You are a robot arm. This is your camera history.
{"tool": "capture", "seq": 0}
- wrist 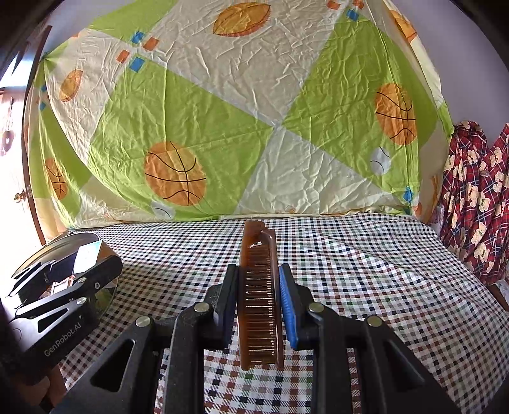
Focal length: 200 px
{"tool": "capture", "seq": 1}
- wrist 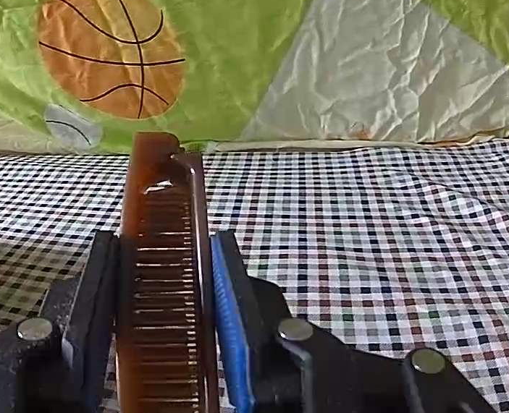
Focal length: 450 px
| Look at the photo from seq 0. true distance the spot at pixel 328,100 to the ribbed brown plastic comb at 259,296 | 41.2 centimeters |
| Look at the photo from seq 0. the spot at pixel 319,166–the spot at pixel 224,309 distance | 39.0 centimeters |
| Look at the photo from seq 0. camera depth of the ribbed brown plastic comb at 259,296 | 10.6 centimeters |
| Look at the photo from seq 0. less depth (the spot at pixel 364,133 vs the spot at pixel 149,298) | The spot at pixel 149,298 |
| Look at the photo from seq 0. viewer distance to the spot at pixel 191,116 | 36.2 centimeters |
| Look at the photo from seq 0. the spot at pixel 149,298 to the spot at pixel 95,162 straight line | 44.0 centimeters |
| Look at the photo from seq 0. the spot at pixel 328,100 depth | 34.4 centimeters |
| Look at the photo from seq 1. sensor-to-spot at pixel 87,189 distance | 41.9 centimeters |
